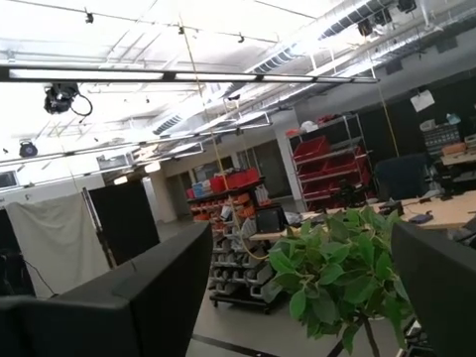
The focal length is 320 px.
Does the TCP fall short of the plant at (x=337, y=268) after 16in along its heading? no
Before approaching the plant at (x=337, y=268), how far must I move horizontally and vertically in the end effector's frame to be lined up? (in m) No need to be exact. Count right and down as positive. (+0.06, +0.16)
